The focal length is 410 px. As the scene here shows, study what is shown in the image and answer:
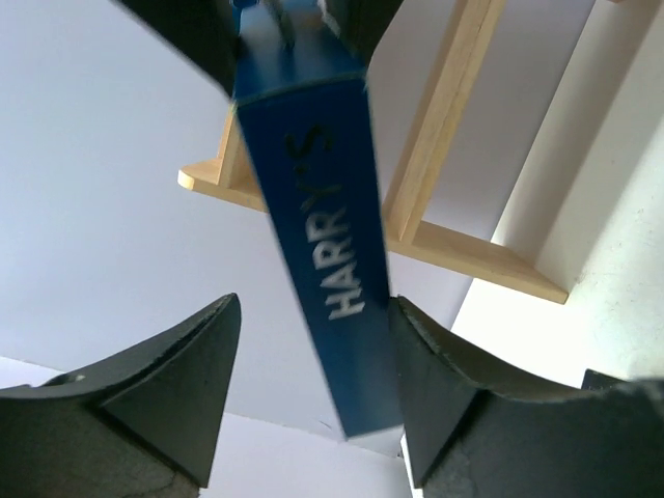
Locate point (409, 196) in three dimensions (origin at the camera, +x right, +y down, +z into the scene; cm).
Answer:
(9.4, -6.7, 48.3)

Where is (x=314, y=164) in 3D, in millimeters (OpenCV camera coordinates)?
(-4, -25, 113)

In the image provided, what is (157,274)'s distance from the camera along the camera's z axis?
2.453 ft

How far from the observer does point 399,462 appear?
85.1cm

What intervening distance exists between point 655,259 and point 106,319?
838mm

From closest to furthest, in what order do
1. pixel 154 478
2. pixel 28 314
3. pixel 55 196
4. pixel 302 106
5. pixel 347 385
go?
pixel 154 478 < pixel 302 106 < pixel 347 385 < pixel 55 196 < pixel 28 314

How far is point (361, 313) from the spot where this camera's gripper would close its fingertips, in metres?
0.018

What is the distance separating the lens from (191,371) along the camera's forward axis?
0.309ft

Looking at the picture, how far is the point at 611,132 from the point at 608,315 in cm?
23.1

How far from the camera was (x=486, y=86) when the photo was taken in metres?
0.646

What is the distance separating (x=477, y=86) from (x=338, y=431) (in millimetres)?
703

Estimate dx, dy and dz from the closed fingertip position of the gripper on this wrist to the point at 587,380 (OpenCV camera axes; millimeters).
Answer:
(222, 89, 190)

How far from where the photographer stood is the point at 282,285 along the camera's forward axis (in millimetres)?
756

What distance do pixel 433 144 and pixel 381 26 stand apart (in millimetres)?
338

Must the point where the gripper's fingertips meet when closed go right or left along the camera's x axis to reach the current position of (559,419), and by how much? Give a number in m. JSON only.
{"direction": "right", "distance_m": 0.031}

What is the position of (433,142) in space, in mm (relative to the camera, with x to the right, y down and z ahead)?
(113, -122, 447)

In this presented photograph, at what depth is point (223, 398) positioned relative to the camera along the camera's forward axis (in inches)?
4.78

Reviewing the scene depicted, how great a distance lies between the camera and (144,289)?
0.756m

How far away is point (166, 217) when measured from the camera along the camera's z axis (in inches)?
28.23

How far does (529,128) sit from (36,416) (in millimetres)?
750

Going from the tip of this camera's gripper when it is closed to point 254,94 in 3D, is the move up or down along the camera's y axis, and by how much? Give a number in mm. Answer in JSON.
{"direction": "up", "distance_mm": 57}

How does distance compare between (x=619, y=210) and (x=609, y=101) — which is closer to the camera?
(x=619, y=210)

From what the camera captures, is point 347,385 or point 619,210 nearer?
point 347,385

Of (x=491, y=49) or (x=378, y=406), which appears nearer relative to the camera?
(x=378, y=406)

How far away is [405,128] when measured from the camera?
66.8 cm

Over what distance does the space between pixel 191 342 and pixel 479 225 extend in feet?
2.260

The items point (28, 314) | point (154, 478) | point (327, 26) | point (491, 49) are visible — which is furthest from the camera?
point (28, 314)
